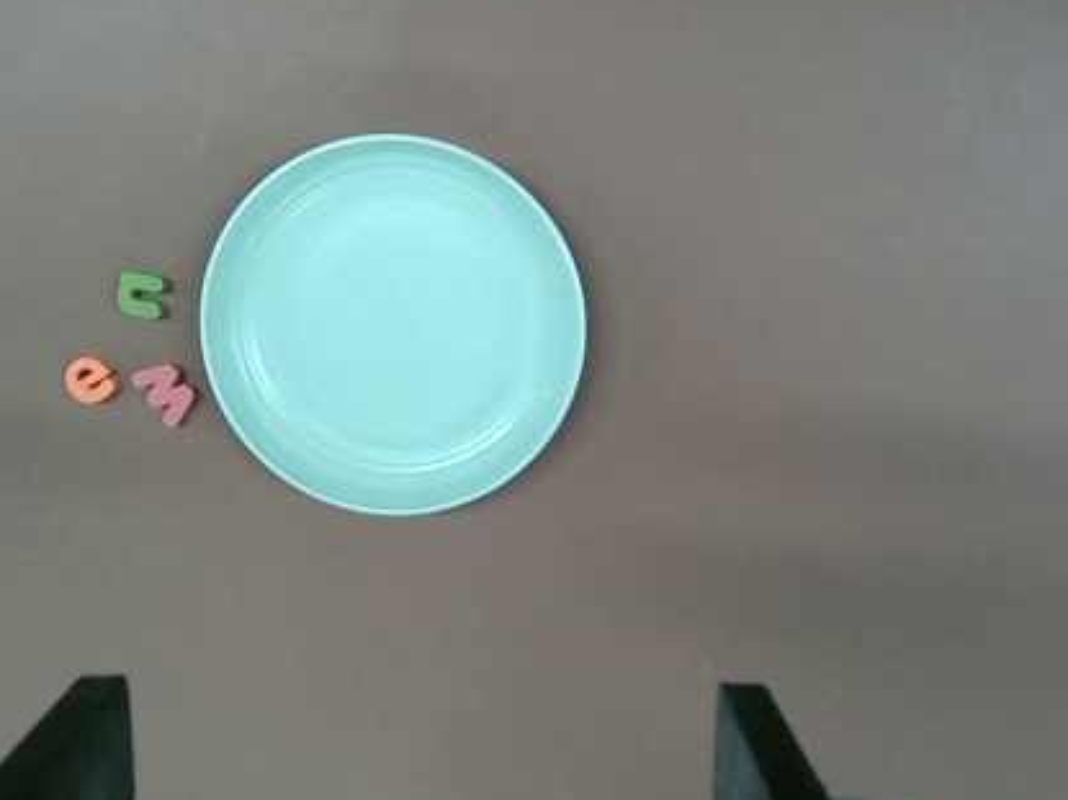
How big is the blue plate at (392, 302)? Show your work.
Actual size ≈ 19.8 cm
Edge pixels: (202, 324), (585, 324)
Apparent size = 585 − 202 = 383 px
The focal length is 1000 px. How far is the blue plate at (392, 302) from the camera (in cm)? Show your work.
Distance = focal length × actual size / apparent size = 1000 × 19.8 / 383 = 51.7 cm
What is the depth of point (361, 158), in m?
0.504
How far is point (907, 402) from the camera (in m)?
0.531
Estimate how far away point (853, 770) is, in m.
0.570
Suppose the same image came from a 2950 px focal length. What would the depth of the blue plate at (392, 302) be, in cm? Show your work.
Distance = focal length × actual size / apparent size = 2950 × 19.8 / 383 = 152.5 cm
